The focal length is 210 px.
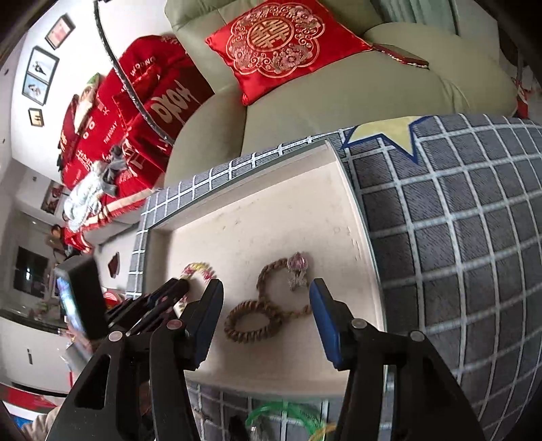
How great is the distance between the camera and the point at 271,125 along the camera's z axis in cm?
43.6

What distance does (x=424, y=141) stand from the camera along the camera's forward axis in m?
0.15

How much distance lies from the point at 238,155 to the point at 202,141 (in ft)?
0.38

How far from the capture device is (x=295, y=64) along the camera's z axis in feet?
1.38

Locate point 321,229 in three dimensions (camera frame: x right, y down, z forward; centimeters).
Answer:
(5.1, -0.2, 18.4)

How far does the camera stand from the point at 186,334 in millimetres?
72

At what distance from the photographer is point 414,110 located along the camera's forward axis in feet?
0.79

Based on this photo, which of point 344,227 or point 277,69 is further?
point 277,69

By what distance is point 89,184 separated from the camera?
123.6cm

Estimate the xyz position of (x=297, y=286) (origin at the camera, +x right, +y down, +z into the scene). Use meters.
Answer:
(0.028, 0.048, 0.176)

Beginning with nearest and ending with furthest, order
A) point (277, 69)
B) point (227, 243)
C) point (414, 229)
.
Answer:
1. point (414, 229)
2. point (227, 243)
3. point (277, 69)

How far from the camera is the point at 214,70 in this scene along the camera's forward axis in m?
0.64

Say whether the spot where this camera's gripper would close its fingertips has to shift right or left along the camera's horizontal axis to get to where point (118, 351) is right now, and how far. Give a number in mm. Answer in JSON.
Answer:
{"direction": "left", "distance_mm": 56}

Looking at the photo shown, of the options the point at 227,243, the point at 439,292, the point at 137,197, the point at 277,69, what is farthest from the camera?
the point at 137,197

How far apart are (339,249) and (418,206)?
83mm

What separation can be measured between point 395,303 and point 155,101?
990 mm

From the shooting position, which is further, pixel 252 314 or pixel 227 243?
pixel 227 243

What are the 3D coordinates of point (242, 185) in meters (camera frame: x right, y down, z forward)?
(-0.026, -0.052, 0.227)

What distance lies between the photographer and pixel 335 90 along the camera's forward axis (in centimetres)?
35.1

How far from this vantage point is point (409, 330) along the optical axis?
0.12 m

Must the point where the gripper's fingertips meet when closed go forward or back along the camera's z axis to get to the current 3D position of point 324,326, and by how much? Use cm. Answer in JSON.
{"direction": "back", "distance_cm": 4.5}

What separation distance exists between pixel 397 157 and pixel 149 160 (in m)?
0.80

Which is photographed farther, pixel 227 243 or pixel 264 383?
pixel 227 243

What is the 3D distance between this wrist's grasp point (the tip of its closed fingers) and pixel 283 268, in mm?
62

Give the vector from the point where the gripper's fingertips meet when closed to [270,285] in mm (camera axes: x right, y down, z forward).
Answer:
(3, 13, 61)

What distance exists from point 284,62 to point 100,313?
24.85 inches

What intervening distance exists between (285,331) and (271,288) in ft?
0.14
